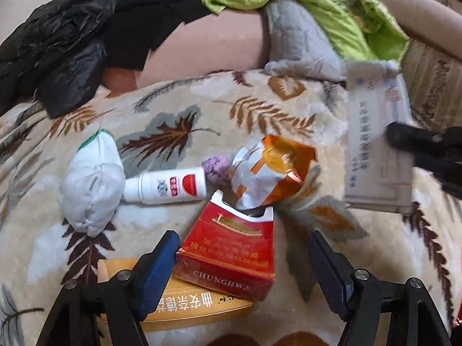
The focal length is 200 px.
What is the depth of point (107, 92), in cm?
34.8
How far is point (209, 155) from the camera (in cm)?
23.0
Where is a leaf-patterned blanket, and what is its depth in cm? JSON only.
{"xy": [184, 115], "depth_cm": 29.2}
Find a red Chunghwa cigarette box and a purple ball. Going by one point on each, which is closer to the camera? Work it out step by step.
Red Chunghwa cigarette box: at (231, 250), depth: about 11.5 cm
Purple ball: at (216, 167), depth: about 19.1 cm
Compare the depths: 11.5 < 19.1
Answer: red Chunghwa cigarette box
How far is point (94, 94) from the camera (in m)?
0.31
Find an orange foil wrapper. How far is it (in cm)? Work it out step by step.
Pixel: (270, 171)
Edges: (230, 184), (316, 152)
Span in pixels = sqrt((316 - 230)^2 + (184 - 152)^2) = 92 px
Real span: about 7.2 cm
Distance = focal length * real span / span in pixels = 200 * 7.2 / 92 = 15.7 cm
